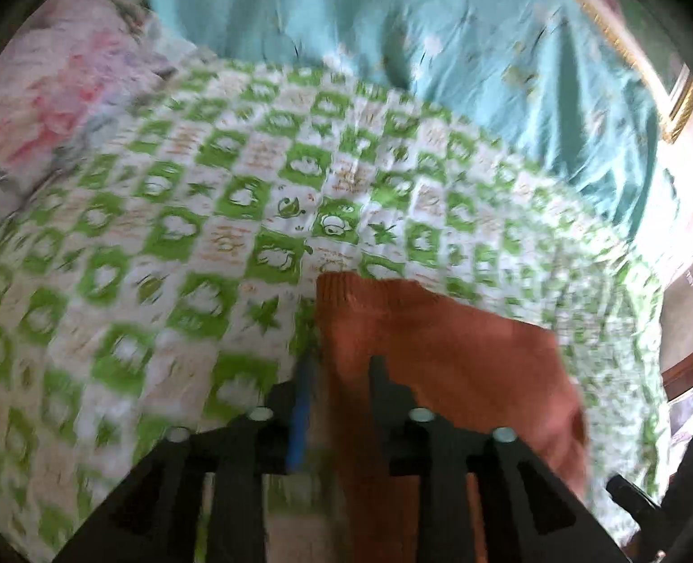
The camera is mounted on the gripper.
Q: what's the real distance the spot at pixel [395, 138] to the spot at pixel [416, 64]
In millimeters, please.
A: 117 millimeters.
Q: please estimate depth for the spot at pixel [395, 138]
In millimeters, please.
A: 263 millimeters.
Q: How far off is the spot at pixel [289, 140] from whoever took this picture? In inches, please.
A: 9.0 inches.
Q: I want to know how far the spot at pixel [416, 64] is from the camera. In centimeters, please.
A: 25.2 centimeters.
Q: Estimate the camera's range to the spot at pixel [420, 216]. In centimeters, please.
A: 24.8 centimeters.
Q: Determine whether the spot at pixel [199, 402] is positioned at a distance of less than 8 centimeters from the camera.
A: No.
